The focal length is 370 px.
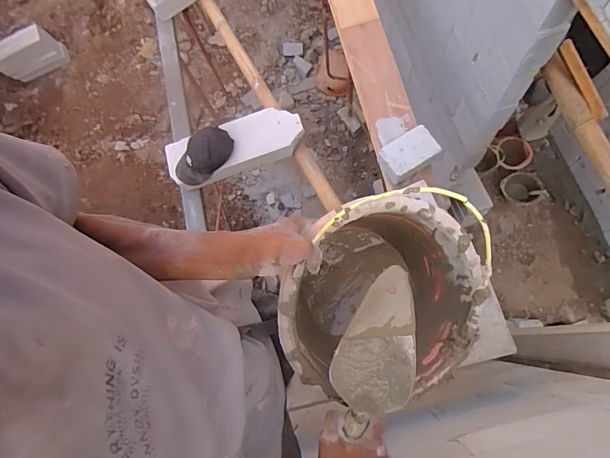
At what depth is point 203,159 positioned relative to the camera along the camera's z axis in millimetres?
1606

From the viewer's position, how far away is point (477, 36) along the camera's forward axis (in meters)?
1.675

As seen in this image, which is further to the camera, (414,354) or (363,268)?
(363,268)

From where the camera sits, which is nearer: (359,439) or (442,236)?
(359,439)

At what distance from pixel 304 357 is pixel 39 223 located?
354 millimetres

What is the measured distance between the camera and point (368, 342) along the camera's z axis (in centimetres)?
41.4

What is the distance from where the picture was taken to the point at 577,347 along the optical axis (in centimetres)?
146.9

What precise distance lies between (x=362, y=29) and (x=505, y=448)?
1.761 metres

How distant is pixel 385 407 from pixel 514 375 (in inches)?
66.73

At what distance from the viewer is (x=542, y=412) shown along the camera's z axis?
112.8cm

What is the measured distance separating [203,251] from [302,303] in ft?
1.026

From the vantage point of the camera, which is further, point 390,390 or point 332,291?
point 332,291

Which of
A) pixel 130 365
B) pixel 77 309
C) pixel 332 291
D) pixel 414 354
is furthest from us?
pixel 332 291

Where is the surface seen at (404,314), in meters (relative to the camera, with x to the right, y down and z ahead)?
(0.110, 0.095, 0.412)

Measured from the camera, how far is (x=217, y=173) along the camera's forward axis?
5.602ft

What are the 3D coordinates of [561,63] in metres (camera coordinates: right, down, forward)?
(0.972, -0.626, 1.414)

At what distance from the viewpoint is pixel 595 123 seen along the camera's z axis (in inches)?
54.37

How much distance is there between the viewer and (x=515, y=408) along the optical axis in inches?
48.99

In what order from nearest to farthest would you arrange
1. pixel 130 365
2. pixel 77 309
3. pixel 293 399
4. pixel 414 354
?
1. pixel 77 309
2. pixel 130 365
3. pixel 414 354
4. pixel 293 399

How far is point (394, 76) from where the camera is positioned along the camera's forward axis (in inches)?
66.64

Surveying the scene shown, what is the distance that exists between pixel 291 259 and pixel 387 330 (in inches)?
5.23

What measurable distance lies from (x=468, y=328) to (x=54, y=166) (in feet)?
1.725

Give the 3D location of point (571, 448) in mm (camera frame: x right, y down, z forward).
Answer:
(591, 486, 827)
